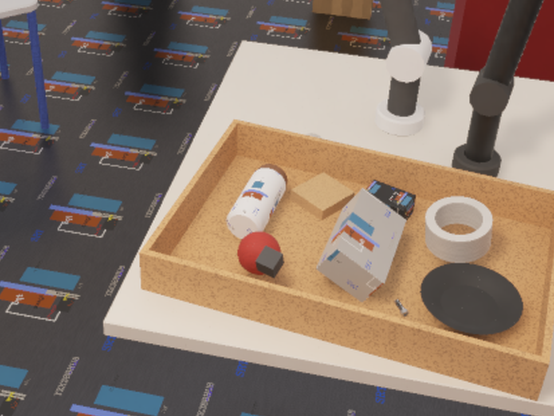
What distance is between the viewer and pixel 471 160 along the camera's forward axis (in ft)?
5.341

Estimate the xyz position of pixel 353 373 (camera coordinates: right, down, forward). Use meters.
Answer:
(0.109, 0.236, 1.279)

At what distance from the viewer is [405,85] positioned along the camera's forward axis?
5.548 feet

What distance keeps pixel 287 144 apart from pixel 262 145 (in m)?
0.051

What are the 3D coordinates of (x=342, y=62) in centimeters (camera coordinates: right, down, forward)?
(14.8, -32.6, 196.9)

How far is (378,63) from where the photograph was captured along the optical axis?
6.468 feet

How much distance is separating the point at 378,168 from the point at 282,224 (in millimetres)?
210

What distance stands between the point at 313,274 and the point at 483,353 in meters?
0.310

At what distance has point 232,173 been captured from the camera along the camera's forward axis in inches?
63.61

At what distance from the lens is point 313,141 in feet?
5.208

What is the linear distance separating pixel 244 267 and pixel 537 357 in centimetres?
45.1

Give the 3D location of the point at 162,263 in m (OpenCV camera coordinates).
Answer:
(-0.170, 0.083, 1.325)

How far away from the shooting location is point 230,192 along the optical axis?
1.571 m

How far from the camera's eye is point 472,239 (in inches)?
54.71

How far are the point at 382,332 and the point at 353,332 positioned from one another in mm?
44

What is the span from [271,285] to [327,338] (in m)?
0.115

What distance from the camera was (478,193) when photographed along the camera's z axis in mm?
1540

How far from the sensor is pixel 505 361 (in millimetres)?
1218
